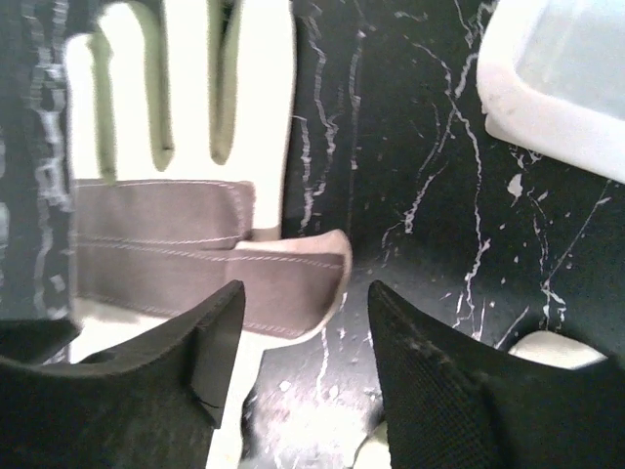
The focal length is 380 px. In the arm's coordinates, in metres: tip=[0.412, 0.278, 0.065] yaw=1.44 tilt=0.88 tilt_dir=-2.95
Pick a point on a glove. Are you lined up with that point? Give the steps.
Glove: at (179, 122)
Spot straight below the gripper: (313, 286)
Gap right in the picture ~ -0.083 m
Gap up in the picture ~ 0.078 m
Picture right, in the arm's axes = (cos(yaw), sin(yaw)) = (cos(1.44), sin(1.44)) = (0.130, 0.991)
Picture up, in the arm's axes = (-sin(yaw), cos(yaw)) = (-0.991, 0.130)
Move = gap right * picture right + gap up * picture up = -0.083 * (0.130, 0.991) + 0.078 * (-0.991, 0.130) = (-0.088, -0.072) m
Target = tip + move = (0.412, 0.278) + (-0.088, -0.072) = (0.324, 0.206) m
Distance to move = sqrt((-0.088)**2 + (-0.072)**2) = 0.114 m
Lined up (within 0.02 m)? 0.114 >= 0.02, so no
